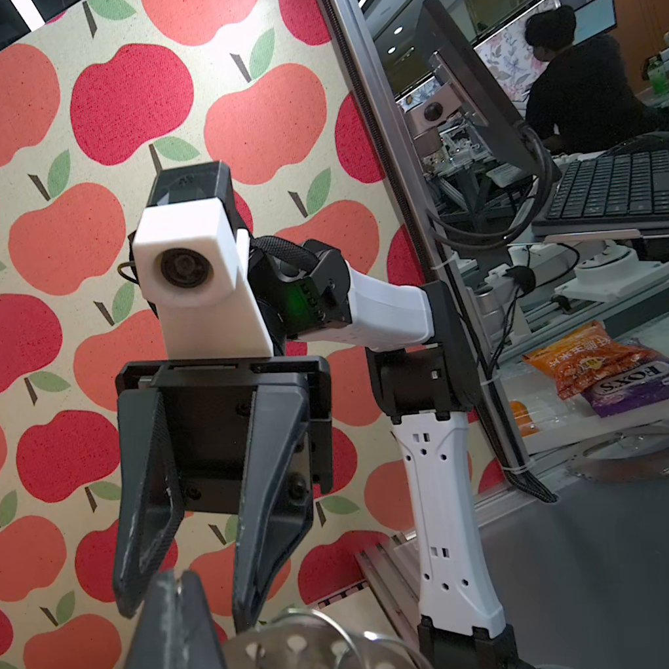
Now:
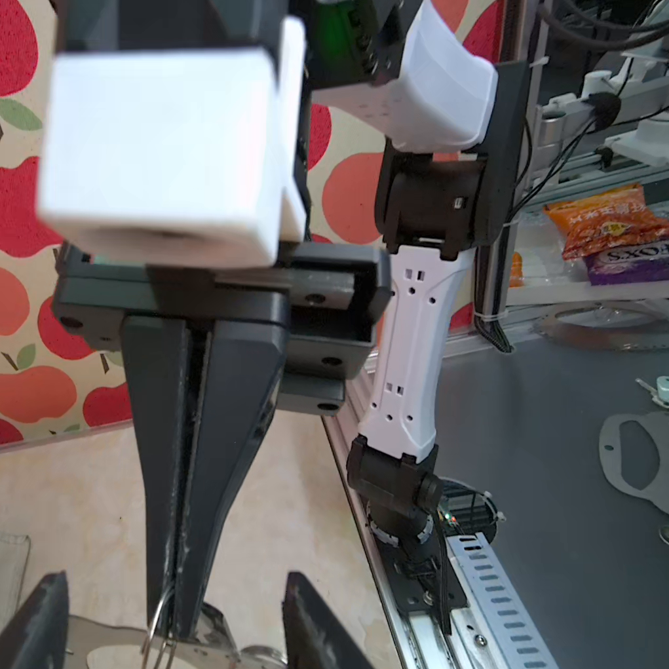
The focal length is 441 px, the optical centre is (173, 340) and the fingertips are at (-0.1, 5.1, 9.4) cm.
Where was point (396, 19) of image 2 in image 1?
[330, 293]
